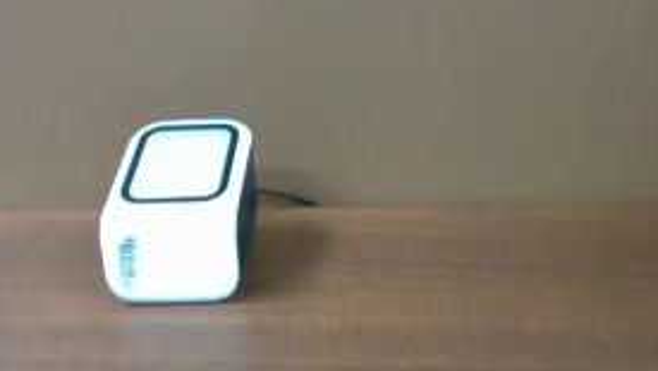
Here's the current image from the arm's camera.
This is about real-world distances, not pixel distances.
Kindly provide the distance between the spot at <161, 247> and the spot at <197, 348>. roughly 73 mm
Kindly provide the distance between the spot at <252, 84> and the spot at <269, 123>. roughly 33 mm
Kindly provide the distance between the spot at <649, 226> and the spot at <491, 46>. roughly 179 mm
